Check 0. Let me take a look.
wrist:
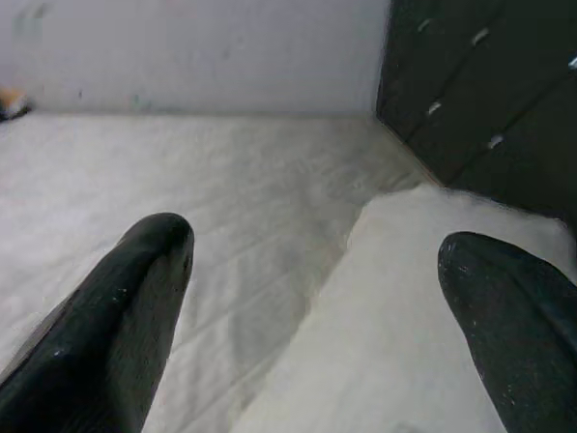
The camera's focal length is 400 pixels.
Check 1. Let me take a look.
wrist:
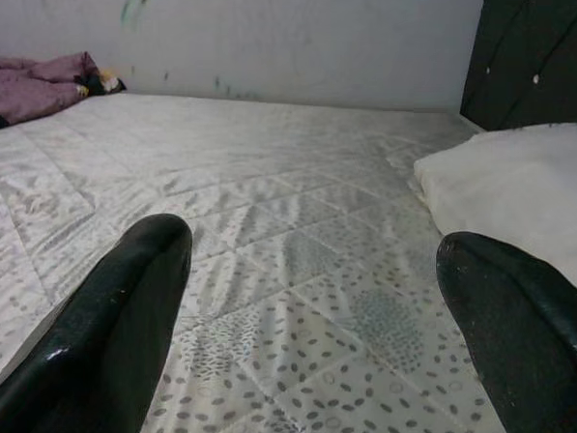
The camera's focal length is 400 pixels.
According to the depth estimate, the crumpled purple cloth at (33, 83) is 1197 mm from the camera.
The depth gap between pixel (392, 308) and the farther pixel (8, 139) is 451 mm.
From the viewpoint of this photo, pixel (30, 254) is 435 mm away.
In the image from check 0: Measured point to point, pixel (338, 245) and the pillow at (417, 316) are 367 mm apart.
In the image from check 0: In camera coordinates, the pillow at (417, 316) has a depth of 391 mm.
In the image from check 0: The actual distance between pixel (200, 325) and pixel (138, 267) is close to 524 mm.
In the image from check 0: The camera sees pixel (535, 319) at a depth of 67 mm.
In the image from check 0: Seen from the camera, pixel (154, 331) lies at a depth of 78 mm.
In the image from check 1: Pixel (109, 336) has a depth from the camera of 60 mm.
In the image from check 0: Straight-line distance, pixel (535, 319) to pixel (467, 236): 30 mm.
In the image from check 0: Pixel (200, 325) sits 566 mm from the camera.
